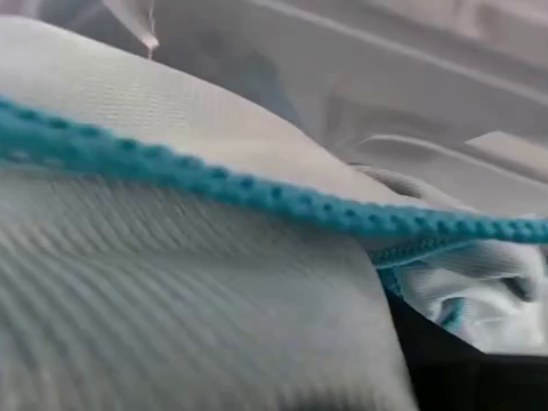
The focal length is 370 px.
Q1. What is the depth value of the surface at column 79, row 109 (m)?
A1. 0.070

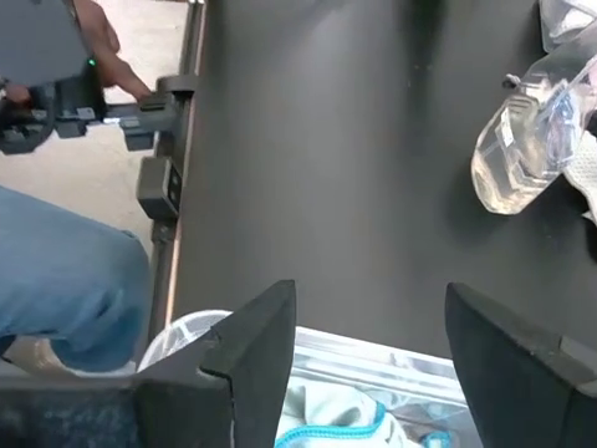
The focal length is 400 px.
Q2. What is the depth value of the surface at column 546, row 319 (m)?
A2. 0.379

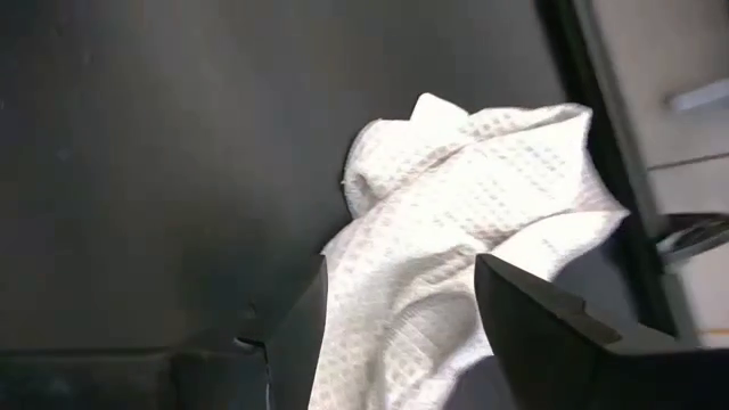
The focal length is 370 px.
Q3. What is the depth value of the surface at column 451, row 115 (m)?
A3. 0.231

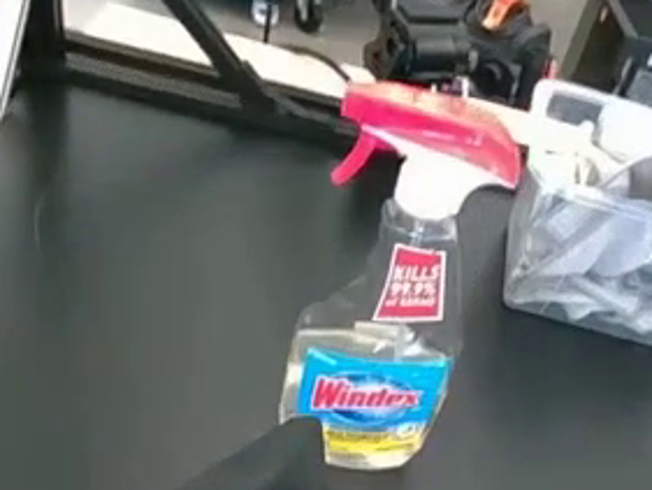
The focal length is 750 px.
Q4. What is the depth value of the surface at column 602, row 189 (m)?
A4. 0.571

